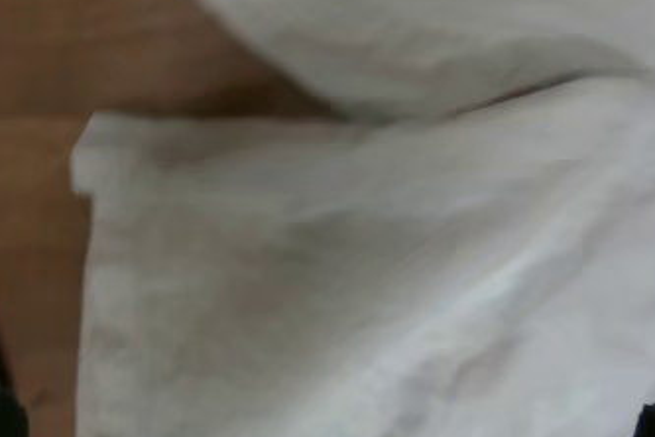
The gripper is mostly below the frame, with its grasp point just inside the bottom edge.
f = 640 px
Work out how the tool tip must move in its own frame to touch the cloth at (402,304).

4.0 centimeters to the right, 13.8 centimeters down and 22.6 centimeters forward

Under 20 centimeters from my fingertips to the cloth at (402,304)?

no

